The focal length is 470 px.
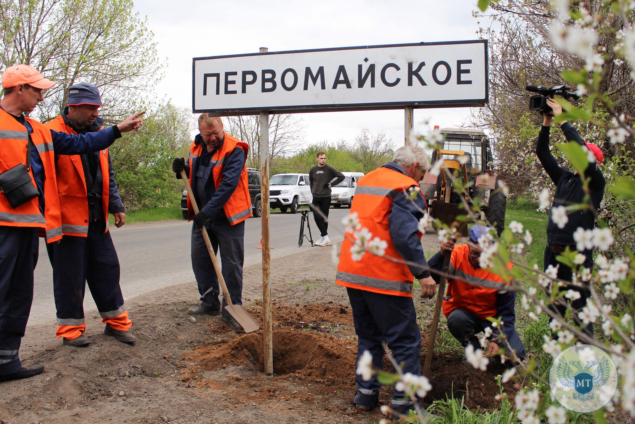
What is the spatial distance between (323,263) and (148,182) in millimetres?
12726

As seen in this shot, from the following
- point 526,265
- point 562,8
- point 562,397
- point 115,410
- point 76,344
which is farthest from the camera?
point 76,344

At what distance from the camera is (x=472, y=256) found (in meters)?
3.52

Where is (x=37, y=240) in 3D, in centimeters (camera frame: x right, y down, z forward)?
(-190, 19, 322)

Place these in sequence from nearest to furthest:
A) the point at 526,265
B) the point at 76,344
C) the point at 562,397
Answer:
1. the point at 526,265
2. the point at 562,397
3. the point at 76,344

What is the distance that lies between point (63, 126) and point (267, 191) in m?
1.67

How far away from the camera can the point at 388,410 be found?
1.37 meters

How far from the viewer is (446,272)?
326 cm

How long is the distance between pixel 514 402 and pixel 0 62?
17.7 m

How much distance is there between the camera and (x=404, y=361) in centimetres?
276

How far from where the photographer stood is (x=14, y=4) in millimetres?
15477

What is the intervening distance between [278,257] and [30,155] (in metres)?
6.11

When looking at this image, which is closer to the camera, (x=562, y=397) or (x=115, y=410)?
(x=562, y=397)

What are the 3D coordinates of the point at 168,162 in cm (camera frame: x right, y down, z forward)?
(-620, -206, 1969)

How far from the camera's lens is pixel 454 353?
12.7 ft

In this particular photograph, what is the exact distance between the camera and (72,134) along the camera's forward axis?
3539mm

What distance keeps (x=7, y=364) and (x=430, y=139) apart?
3035mm

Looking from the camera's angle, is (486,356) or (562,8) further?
(486,356)

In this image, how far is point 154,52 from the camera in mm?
18234

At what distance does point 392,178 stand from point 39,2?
1756 centimetres

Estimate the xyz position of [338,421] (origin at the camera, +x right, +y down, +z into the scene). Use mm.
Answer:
(124, 1241, 2820)

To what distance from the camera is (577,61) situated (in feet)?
23.2

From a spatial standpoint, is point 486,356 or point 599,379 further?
point 486,356
